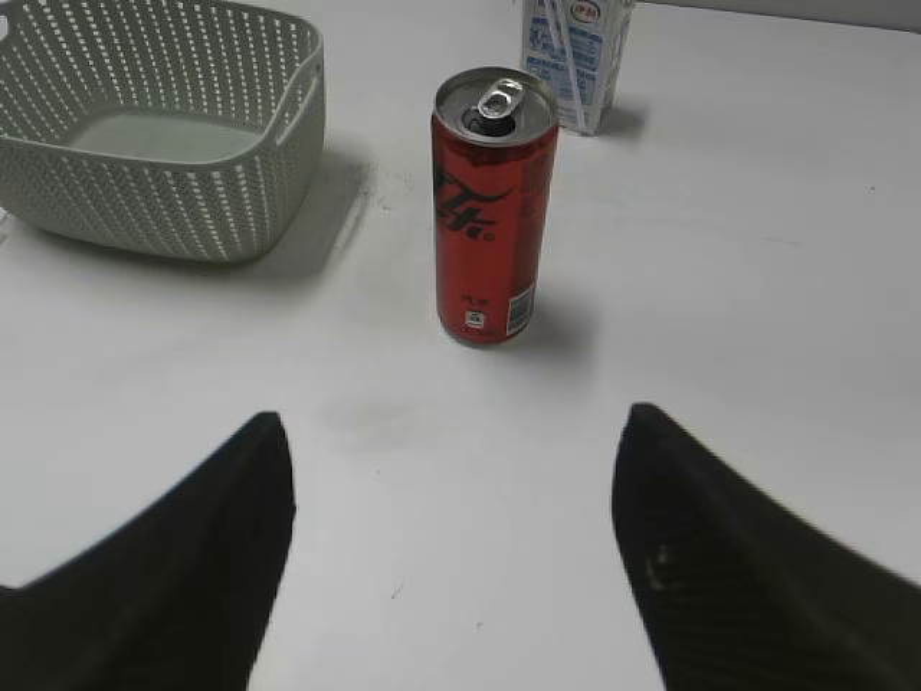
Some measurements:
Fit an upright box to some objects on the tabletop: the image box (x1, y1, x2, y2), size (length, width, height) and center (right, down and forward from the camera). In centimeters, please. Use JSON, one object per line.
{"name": "red soda can", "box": [432, 68, 558, 344], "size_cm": [5.0, 4.6, 14.6], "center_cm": [1.5, -5.6, 34.6]}

